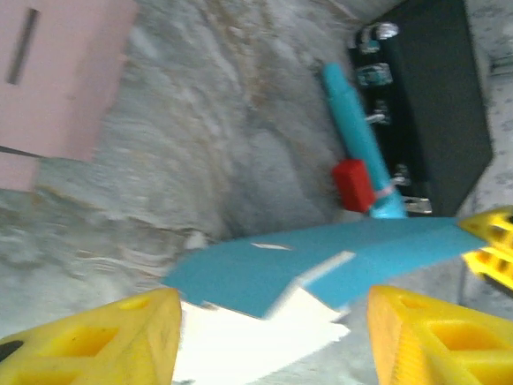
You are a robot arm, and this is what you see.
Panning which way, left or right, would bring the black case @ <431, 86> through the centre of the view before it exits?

Right

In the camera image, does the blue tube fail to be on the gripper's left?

Yes

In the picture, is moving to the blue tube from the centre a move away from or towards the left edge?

Away from

